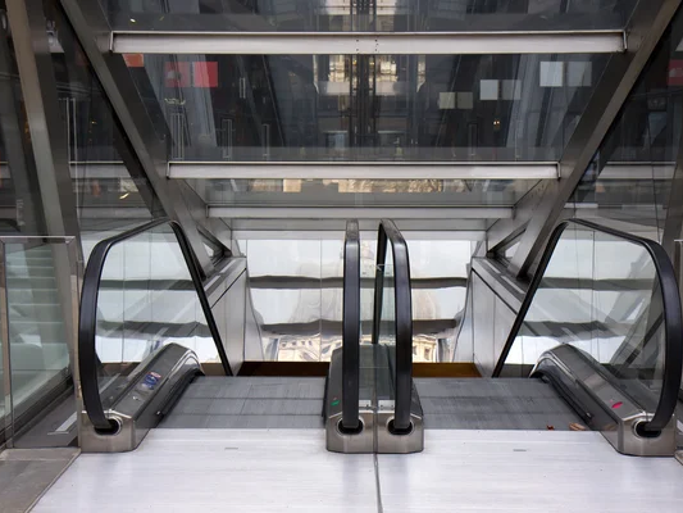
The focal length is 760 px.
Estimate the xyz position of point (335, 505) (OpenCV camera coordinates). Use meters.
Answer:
(-0.02, 0.92, 2.81)

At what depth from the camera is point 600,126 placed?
6983 millimetres

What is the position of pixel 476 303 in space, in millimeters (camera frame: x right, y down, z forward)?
(2355, 819, 13339)

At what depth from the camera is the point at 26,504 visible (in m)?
2.80

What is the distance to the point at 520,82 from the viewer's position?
773cm

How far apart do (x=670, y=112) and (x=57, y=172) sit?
14.1 ft

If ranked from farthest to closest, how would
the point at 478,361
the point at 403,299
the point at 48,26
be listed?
the point at 478,361 > the point at 48,26 > the point at 403,299

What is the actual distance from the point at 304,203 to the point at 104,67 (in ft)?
16.6

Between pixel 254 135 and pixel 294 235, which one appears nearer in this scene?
pixel 254 135

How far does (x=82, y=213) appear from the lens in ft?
18.9

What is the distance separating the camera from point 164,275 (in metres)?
5.77

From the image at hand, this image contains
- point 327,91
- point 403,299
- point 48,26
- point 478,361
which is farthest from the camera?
point 478,361

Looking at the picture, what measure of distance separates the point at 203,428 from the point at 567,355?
8.16ft

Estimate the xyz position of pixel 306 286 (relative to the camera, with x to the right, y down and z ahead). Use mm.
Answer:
(-649, 565, 14252)

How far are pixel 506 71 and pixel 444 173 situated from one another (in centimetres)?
120

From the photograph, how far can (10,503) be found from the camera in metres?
2.81

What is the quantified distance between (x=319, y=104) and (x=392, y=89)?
2.49 ft

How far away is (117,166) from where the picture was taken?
6.82m

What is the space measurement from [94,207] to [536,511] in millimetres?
4456

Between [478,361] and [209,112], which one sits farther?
[478,361]

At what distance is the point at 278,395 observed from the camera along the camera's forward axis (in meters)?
4.77

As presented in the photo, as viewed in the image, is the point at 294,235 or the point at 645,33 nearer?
the point at 645,33

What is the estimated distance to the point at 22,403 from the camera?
3.54 m
